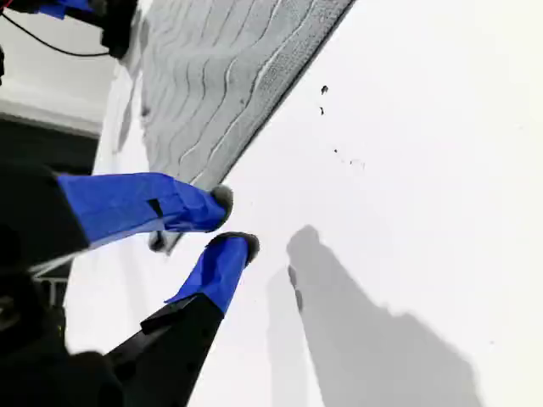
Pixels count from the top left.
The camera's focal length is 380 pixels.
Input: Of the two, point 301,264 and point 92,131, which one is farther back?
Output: point 92,131
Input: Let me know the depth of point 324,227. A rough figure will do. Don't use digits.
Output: fourteen centimetres
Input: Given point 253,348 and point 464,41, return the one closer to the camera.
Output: point 464,41
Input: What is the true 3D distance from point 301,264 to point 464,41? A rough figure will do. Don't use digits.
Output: nine centimetres
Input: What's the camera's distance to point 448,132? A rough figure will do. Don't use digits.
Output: eleven centimetres
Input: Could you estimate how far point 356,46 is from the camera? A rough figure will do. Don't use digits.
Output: fourteen centimetres
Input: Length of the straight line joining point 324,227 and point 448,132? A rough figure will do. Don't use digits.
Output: five centimetres
